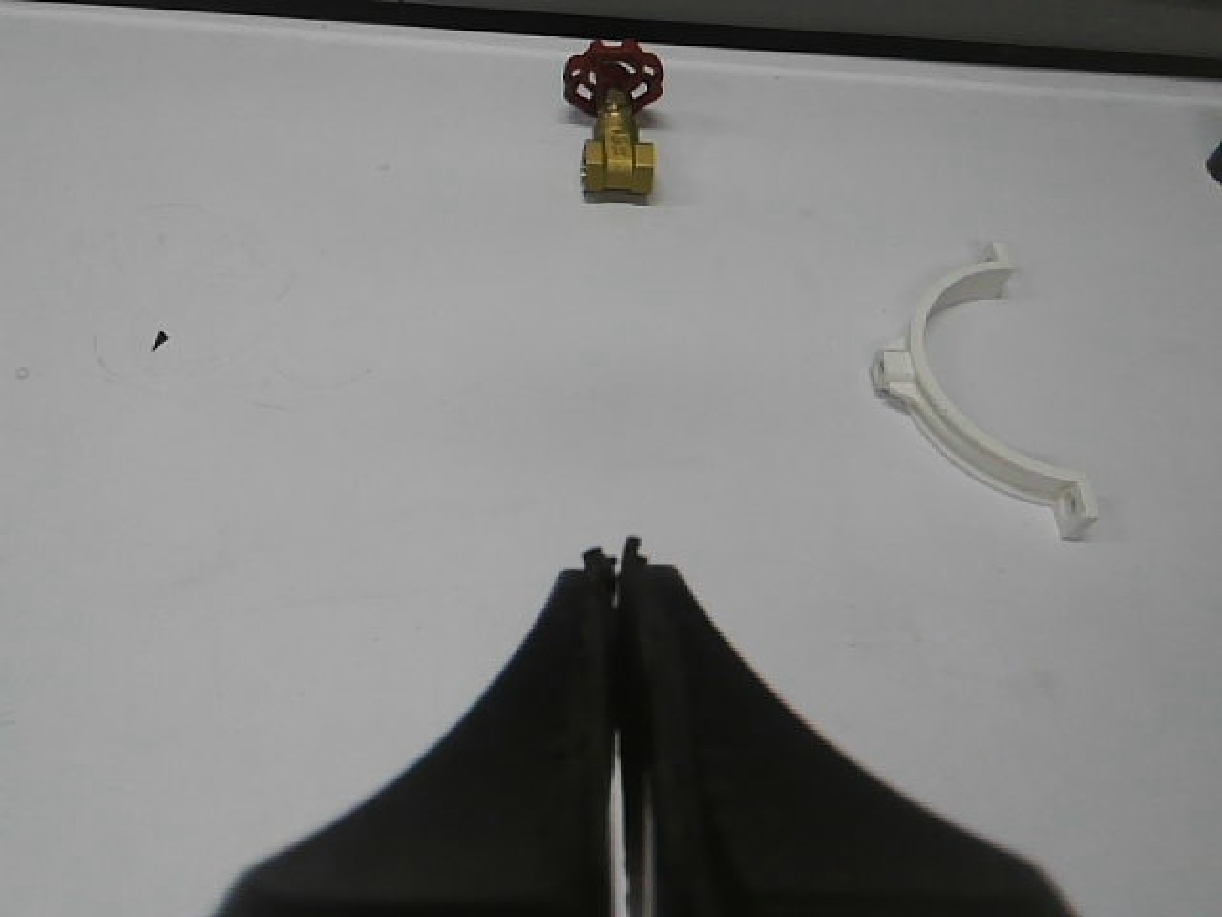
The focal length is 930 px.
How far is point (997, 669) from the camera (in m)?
0.351
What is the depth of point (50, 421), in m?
0.367
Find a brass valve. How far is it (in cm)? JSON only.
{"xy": [613, 81], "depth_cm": 47.9}
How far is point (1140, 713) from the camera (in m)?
0.347
